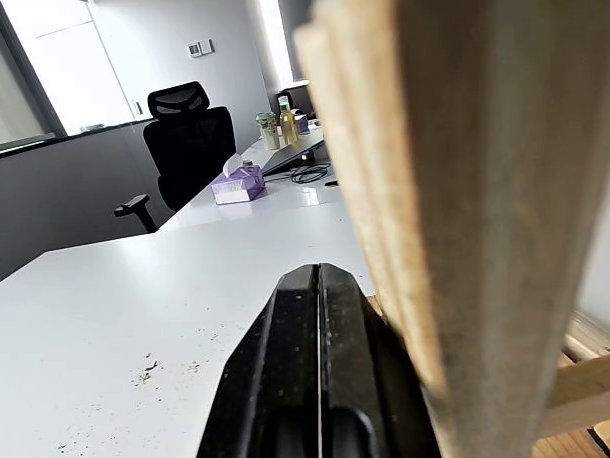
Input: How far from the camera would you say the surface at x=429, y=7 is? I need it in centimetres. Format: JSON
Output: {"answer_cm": 4.1}
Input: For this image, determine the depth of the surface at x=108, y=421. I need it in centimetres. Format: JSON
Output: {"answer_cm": 26.5}
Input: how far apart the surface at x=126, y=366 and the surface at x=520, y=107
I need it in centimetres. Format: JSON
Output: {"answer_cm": 39.6}
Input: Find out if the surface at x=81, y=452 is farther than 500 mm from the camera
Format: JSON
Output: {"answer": false}
